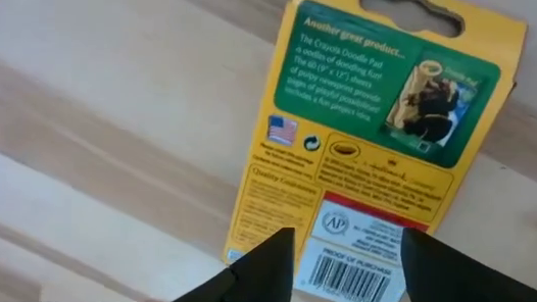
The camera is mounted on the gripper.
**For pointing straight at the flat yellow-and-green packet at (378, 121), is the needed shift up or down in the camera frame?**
Move the hand up.

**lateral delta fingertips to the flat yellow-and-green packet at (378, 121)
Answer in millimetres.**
About 9 mm to the right, I think.

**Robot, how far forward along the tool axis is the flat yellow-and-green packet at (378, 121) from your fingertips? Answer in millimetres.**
Approx. 10 mm.

